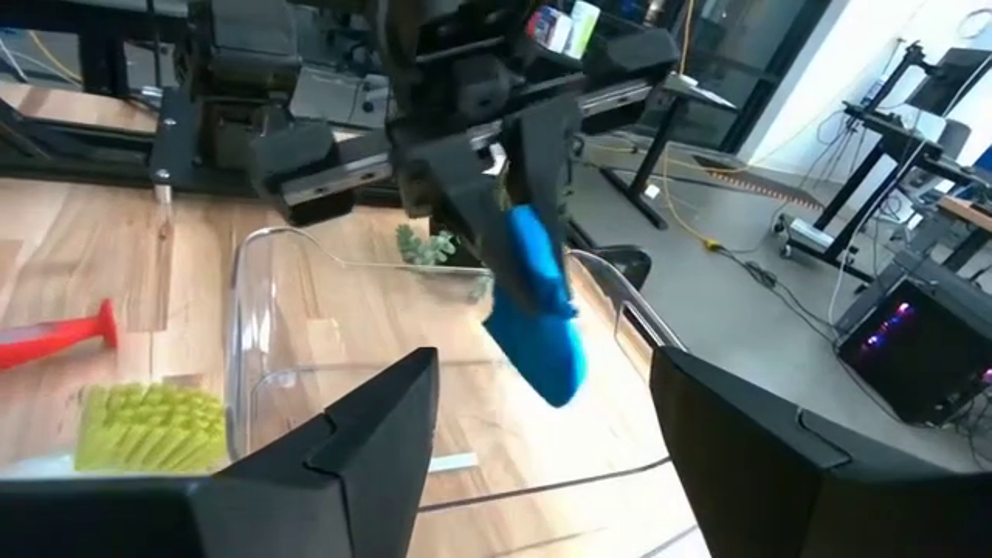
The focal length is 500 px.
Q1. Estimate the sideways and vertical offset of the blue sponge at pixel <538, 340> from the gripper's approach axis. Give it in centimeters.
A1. Aligning the claw with the blue sponge at pixel <538, 340> in the end effector's frame takes 0.2 centimeters right and 3.3 centimeters down.

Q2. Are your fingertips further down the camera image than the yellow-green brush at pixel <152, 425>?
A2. No.

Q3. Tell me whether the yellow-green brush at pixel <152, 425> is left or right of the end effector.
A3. The yellow-green brush at pixel <152, 425>? left.

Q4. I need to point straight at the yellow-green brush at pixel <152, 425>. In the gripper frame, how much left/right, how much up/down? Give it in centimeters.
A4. To line the gripper up with the yellow-green brush at pixel <152, 425> in its own frame, it should move 17.4 centimeters left and 8.8 centimeters down.

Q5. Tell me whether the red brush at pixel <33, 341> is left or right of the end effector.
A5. The red brush at pixel <33, 341>? left.

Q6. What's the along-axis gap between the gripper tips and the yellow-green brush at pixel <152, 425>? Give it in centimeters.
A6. 9.6 centimeters ahead.

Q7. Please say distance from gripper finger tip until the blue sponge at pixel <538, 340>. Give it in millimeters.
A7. Approximately 82 millimeters.

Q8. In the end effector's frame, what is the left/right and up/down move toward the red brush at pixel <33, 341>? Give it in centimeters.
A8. To line the gripper up with the red brush at pixel <33, 341> in its own frame, it should move 26.7 centimeters left and 7.0 centimeters down.

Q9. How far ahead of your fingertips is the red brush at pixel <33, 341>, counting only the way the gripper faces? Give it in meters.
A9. The red brush at pixel <33, 341> is 0.144 meters ahead.

